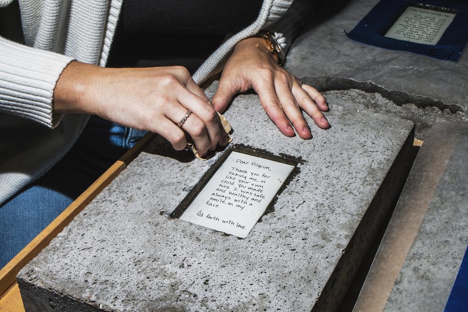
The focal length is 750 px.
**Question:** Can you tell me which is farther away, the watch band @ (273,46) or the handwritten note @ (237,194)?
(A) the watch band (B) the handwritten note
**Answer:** A

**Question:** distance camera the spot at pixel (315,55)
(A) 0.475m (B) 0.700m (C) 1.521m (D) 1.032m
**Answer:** D

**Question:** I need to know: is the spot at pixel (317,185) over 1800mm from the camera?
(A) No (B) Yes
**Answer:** A

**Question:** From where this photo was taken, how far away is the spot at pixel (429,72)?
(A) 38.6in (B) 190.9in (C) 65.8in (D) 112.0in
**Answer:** A

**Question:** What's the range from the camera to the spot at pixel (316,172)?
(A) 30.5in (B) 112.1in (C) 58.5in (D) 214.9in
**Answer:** A

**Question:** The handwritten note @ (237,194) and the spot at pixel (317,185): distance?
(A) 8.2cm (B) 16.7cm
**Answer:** A

